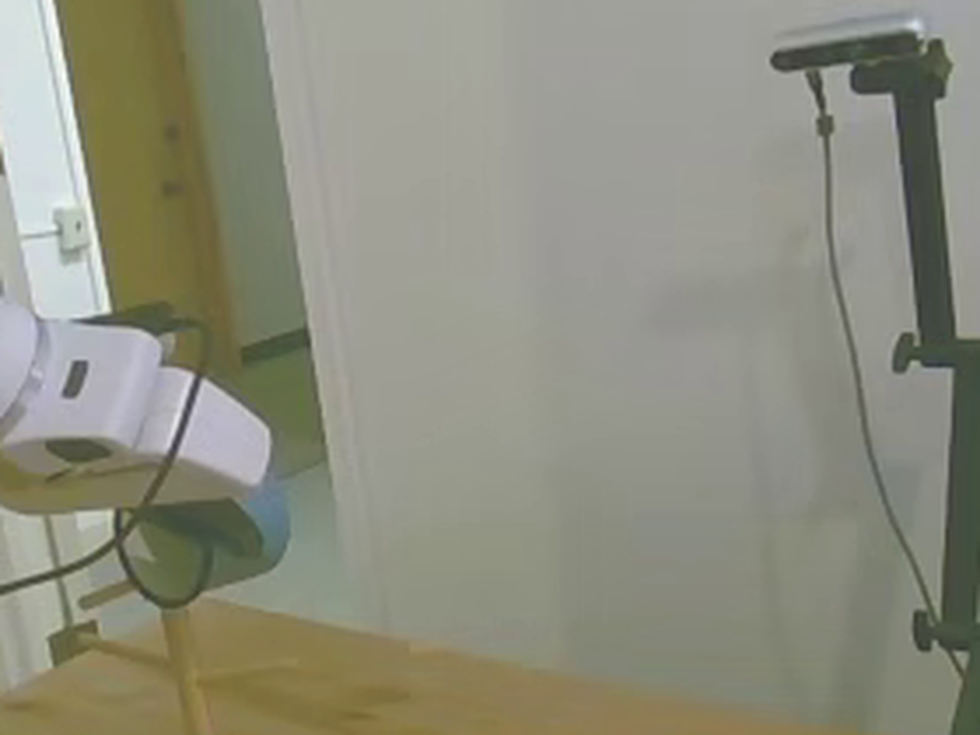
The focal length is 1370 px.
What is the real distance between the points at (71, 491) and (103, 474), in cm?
4.3
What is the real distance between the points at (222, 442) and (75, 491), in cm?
12.7
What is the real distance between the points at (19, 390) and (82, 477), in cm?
9.8
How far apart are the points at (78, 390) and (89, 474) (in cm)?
8.7
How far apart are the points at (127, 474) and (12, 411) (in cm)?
8.6
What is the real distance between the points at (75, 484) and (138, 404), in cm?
12.0
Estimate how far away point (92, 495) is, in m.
0.783
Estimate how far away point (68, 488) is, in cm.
78.1
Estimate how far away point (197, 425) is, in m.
0.695
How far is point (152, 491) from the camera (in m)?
0.760
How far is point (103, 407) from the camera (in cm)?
67.3
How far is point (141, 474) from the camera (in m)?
0.740
